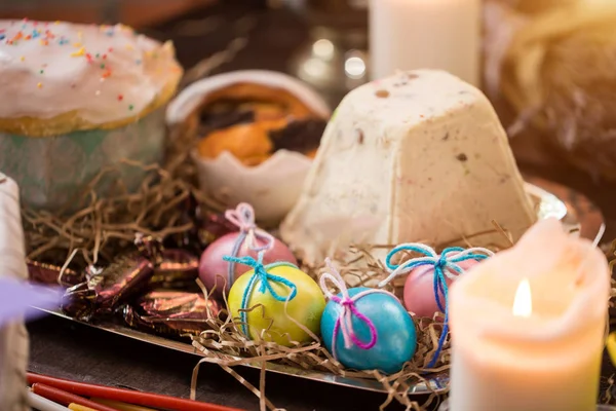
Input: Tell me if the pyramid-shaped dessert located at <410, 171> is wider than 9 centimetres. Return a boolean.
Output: True
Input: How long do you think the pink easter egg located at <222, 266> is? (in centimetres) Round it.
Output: 5
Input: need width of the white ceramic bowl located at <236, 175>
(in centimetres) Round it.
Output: 10
